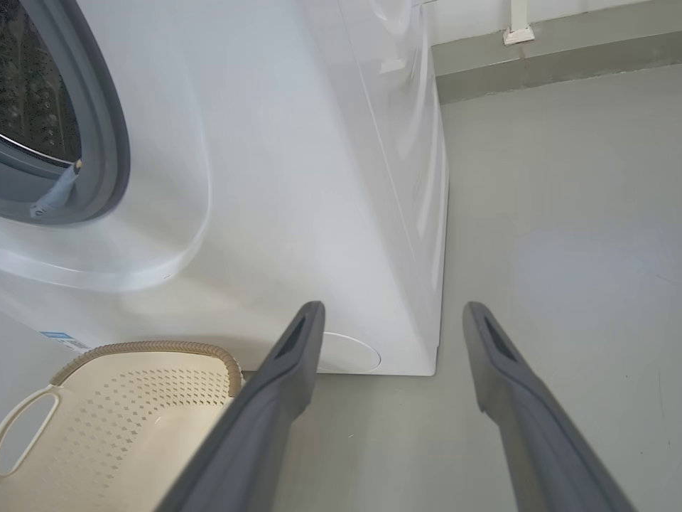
The surface at x=349, y=480 lies at roughly 15 inches from the camera.
The surface at x=98, y=325 lies at roughly 19 inches from the camera.
The surface at x=207, y=175 lies at roughly 9 inches from the camera.
The surface at x=464, y=295 lies at roughly 19 inches from the camera.
The surface at x=602, y=119 lies at roughly 24 inches from the camera.
